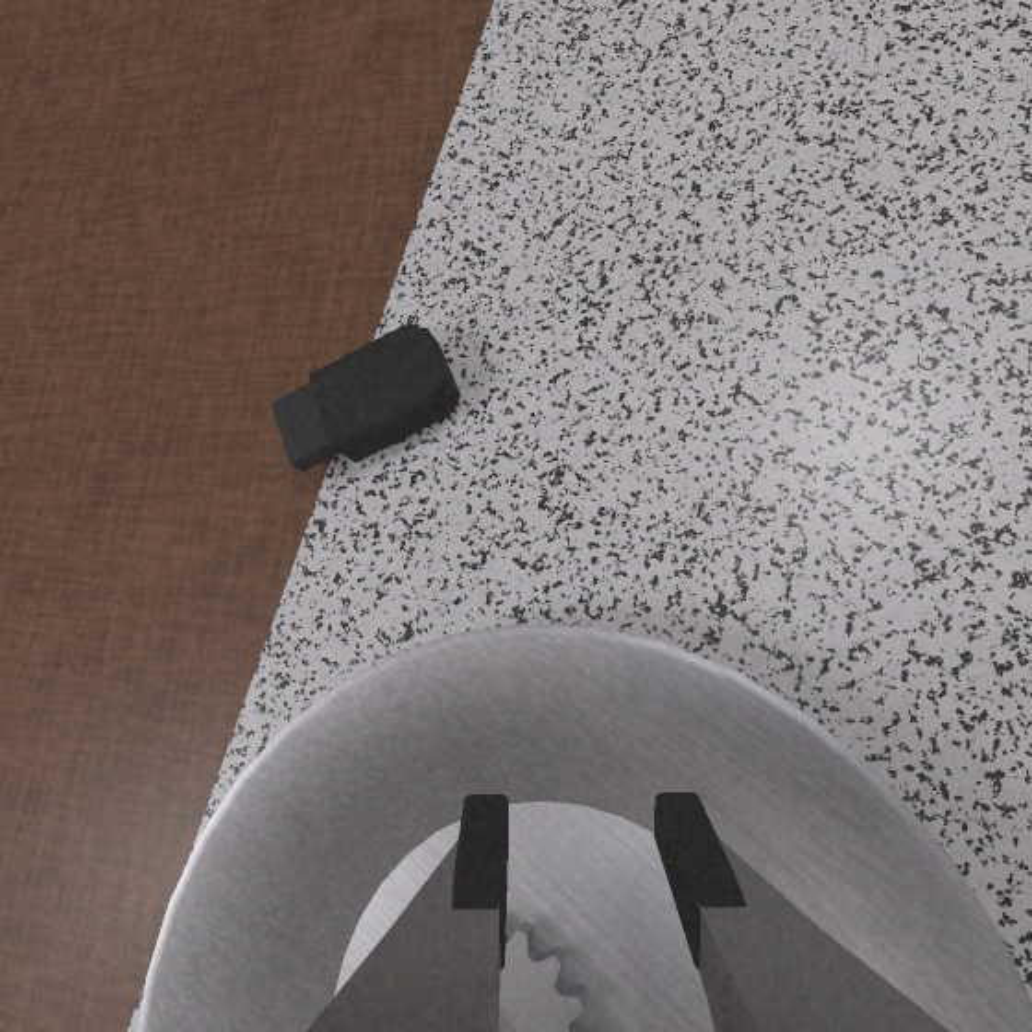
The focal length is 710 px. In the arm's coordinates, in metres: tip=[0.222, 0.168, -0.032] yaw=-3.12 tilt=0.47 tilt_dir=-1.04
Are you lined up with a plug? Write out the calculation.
Plug: at (367, 398)
Spot straight below the gripper: (614, 788)
Error right in the image ~ -0.067 m
Error up in the image ~ 0.108 m
Image right, in the arm's axes = (cos(yaw), sin(yaw)) = (cos(-3.12), sin(-3.12)) = (-1.000, -0.022)
Image up, in the arm's axes = (-sin(yaw), cos(yaw)) = (0.022, -1.000)
Move = error right * image right + error up * image up = -0.067 * (-1.000, -0.022) + 0.108 * (0.022, -1.000) = (0.069, -0.107) m
Target = tip + move = (0.222, 0.168) + (0.069, -0.107) = (0.291, 0.061) m
Distance to move = sqrt(0.069**2 + (-0.107)**2) = 0.127 m
Lined up (within 0.02 m)? 0.127 >= 0.02, so no
